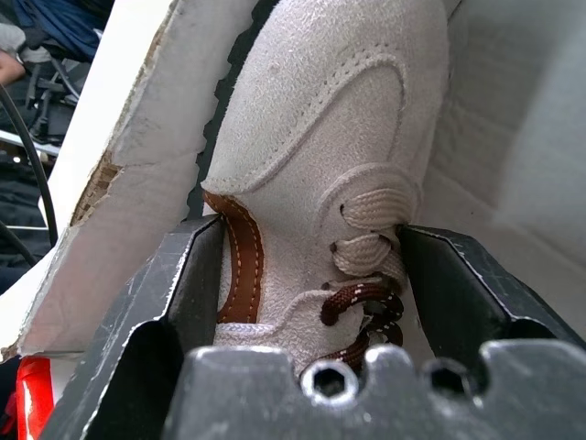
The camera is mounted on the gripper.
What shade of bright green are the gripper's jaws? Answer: Black
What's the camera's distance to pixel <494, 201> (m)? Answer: Depth: 0.107m.
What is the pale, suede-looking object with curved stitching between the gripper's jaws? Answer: A shoe
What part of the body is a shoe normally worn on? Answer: Foot
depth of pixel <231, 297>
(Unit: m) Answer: 0.096m, roughly.
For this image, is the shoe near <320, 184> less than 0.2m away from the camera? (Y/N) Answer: Y
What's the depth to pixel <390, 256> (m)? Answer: Looks like 0.097m.
